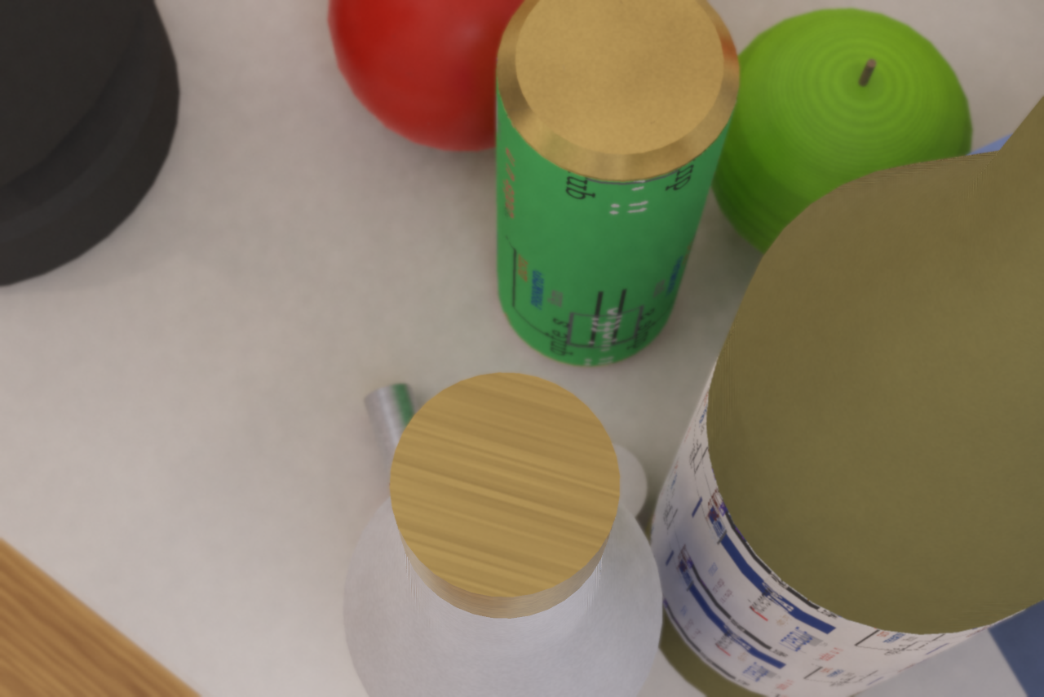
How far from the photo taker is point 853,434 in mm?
227

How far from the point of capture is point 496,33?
16.10 inches

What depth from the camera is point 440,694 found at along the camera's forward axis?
259 mm

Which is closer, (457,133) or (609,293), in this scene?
(609,293)

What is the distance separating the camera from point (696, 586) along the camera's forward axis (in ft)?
1.102

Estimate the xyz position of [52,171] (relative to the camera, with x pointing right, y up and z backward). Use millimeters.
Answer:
(-131, 49, -427)

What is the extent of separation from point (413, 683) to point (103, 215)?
0.754ft

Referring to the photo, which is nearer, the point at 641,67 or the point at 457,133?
the point at 641,67

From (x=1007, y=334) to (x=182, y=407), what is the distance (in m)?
0.292

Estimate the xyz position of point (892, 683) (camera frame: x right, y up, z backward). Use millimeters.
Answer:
(102, -92, -419)

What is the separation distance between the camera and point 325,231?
46.0cm

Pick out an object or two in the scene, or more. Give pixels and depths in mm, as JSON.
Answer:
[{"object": "bottle", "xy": [503, 555], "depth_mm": 195}]

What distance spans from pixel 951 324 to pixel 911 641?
9.6cm

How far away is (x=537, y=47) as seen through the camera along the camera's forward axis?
330 millimetres

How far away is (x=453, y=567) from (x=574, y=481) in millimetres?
19

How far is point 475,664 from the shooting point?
0.807ft

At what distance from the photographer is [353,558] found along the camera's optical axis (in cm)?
28.6

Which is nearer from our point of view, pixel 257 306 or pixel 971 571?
pixel 971 571
